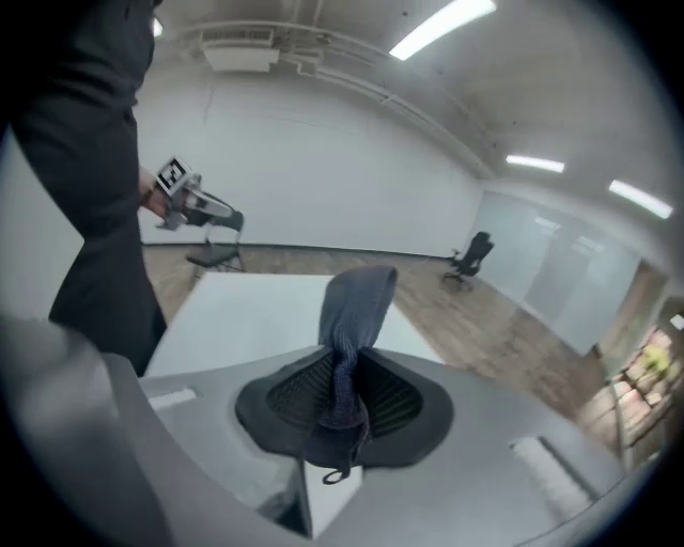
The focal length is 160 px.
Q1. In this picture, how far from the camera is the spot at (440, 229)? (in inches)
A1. 136.1 inches.

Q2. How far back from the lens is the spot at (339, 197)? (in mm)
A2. 2523 millimetres.

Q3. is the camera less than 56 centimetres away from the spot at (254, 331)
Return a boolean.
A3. True

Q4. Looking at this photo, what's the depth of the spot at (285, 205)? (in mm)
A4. 2343 millimetres.

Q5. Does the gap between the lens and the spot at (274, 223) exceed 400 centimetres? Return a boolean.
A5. False

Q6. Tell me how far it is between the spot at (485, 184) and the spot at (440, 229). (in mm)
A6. 1824 millimetres.

